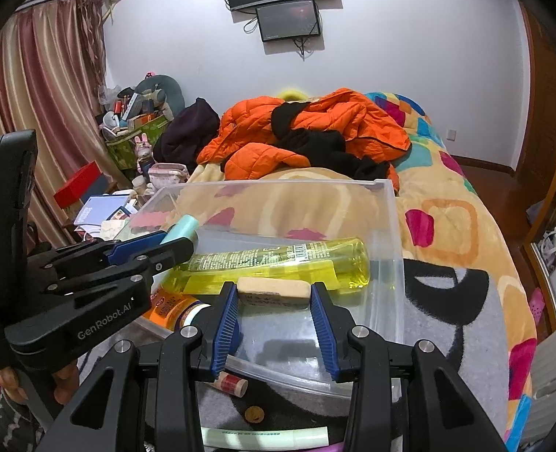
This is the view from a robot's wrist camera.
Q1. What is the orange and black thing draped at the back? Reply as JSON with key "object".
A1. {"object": "jacket"}

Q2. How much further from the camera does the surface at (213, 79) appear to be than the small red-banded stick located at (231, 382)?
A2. Something like 51.4 inches.

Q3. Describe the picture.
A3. A black robot gripper reaches towards a clear plastic bin holding colourful items, with a patterned cover and an orange and black jacket behind it in a room.

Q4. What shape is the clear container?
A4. It is a rectangular box.

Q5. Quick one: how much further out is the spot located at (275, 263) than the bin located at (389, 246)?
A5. It's 1.6 inches deeper.

